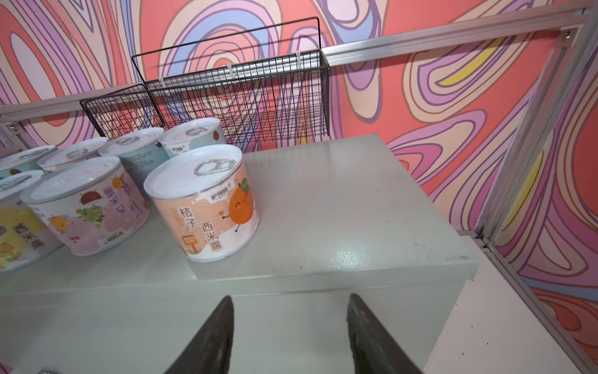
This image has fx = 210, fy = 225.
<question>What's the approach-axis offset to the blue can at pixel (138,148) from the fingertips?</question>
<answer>Roughly 17.4 cm.</answer>
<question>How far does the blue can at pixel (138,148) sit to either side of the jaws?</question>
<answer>16.8 cm to the left.</answer>
